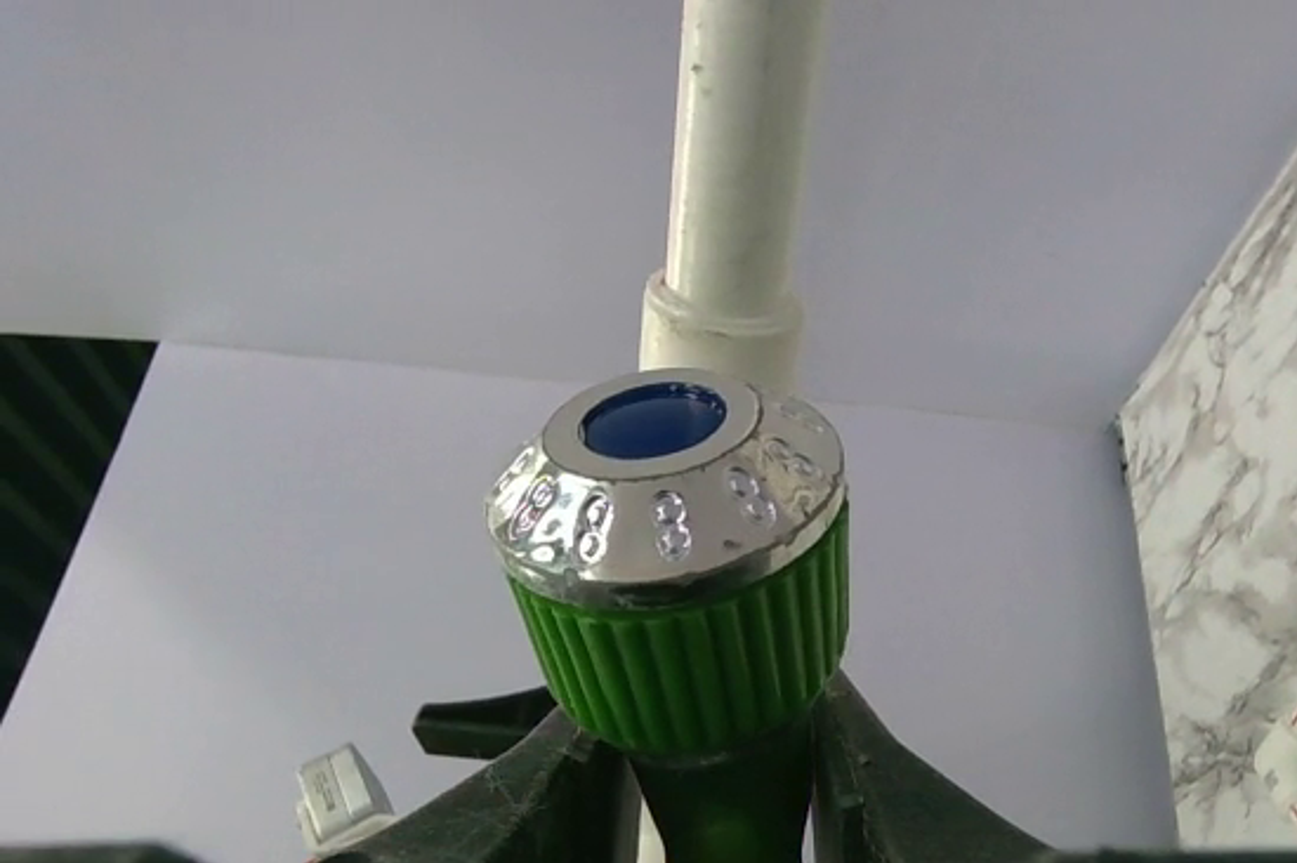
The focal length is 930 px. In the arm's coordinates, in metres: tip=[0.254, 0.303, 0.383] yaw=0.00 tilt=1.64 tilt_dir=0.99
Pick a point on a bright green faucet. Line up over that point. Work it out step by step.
Bright green faucet: at (685, 626)
Going straight down, the gripper lands: right of the image
Offset right in the image ≈ 0.030 m (measured in the arm's xy plane; from this camera angle, the point appears left of the landing spot)
Offset up in the image ≈ -0.052 m
Image right, in the arm's axes = (cos(yaw), sin(yaw)) = (cos(0.00), sin(0.00)) = (1.000, 0.000)
Image up, in the arm's axes = (-sin(yaw), cos(yaw)) = (0.000, 1.000)
Move = offset right * image right + offset up * image up = 0.030 * (1.000, 0.000) + (-0.052) * (0.000, 1.000) = (0.030, -0.052) m
Target = tip + move = (0.254, 0.303) + (0.030, -0.052) = (0.284, 0.251) m
Length of the move = sqrt(0.030^2 + (-0.052)^2) = 0.060 m
Already lined up (within 0.02 m)? 0.060 >= 0.02, so no
